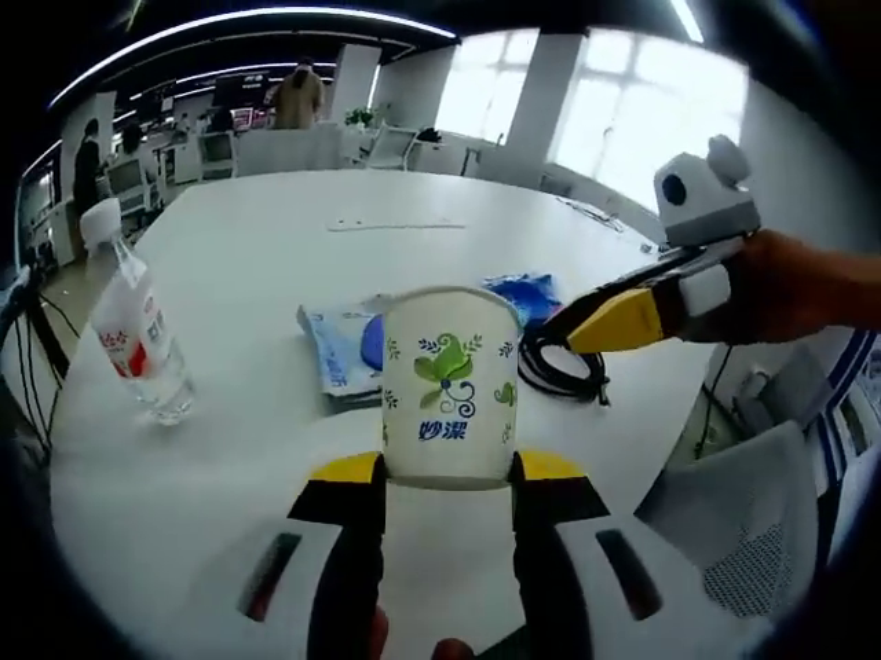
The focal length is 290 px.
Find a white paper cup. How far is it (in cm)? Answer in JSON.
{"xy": [450, 384], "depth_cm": 10.1}
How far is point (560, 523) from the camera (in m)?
0.062
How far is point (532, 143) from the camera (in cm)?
260.0
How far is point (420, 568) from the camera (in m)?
0.134
